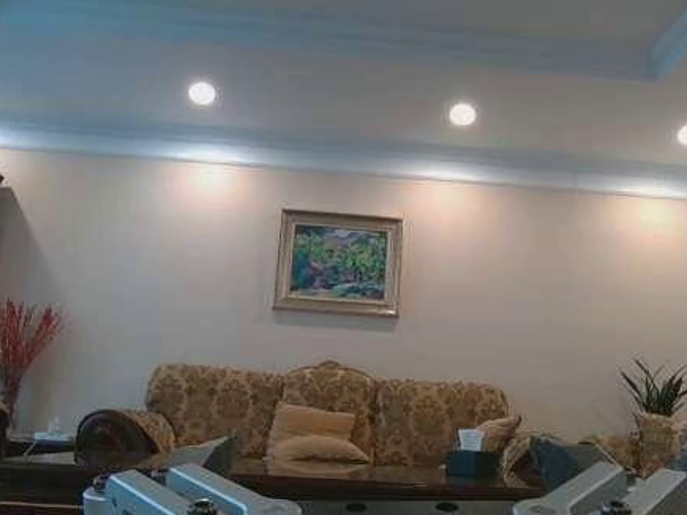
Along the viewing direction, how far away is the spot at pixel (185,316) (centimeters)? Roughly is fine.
Approximately 385 cm.
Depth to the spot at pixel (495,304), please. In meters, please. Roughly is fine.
Its depth is about 3.98 m.
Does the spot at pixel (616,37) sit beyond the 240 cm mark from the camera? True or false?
True.
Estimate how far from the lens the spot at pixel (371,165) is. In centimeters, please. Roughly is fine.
Looks like 421 cm.
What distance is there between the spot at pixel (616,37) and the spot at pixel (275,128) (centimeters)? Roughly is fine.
Just about 209 cm.
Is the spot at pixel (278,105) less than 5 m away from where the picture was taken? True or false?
True.
